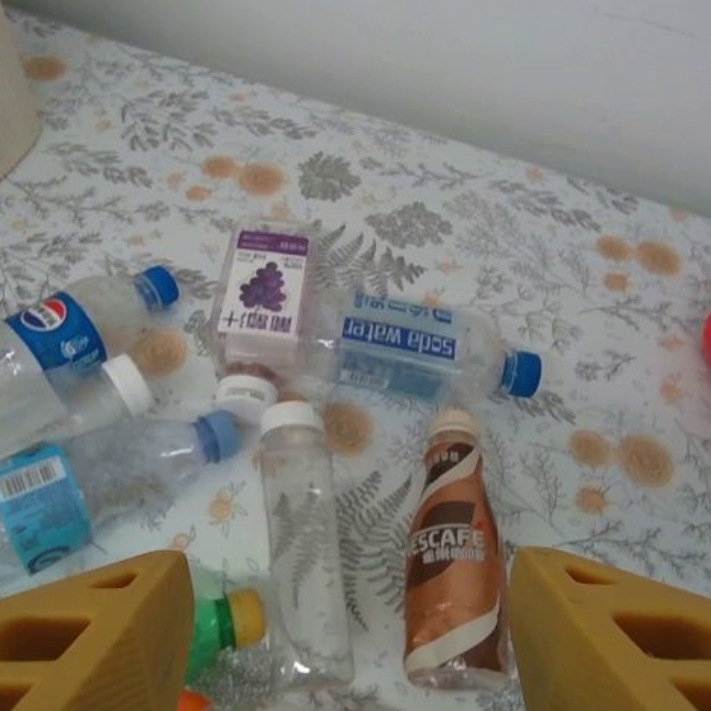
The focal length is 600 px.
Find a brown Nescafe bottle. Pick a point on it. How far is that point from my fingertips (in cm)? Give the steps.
Where the fingertips would meet: at (350, 580), depth: about 9.4 cm
Brown Nescafe bottle: at (455, 549), depth: about 32.3 cm
Forward = object depth - fingertip depth = 32.3 - 9.4 = 22.9 cm
Right of the fingertips: about 5.8 cm
Down from the fingertips: about 6.7 cm
Total distance = sqrt(forward^2 + right^2 + down^2) = sqrt(22.9^2 + 5.8^2 + 6.7^2) = 24.6 cm
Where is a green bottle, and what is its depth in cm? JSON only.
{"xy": [229, 620], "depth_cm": 32.0}
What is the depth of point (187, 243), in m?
0.49
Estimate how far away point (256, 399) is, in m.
0.38
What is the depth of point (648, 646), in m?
0.07
